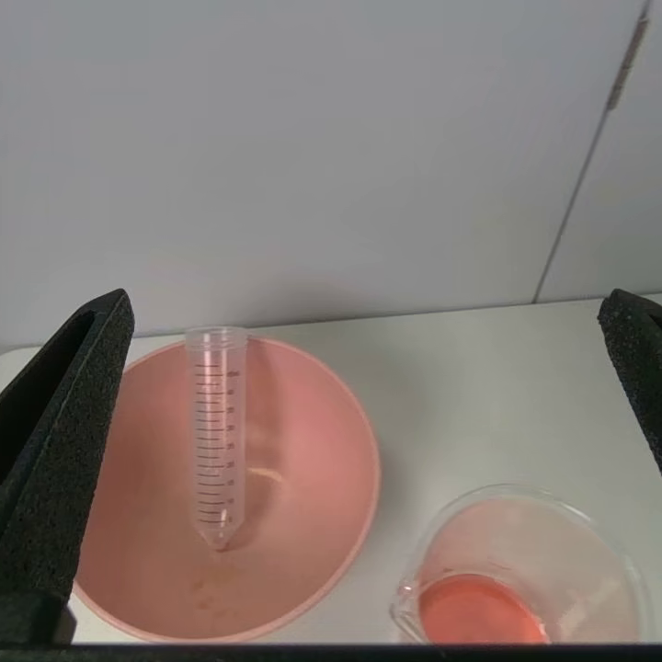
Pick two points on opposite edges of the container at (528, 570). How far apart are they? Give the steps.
True size ~ 7.6 cm
Edge pixels: (412, 563), (631, 563)
Apparent size = 631 - 412 = 219 px
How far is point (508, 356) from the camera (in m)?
0.395
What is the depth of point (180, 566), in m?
0.305
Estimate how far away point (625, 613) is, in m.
0.208
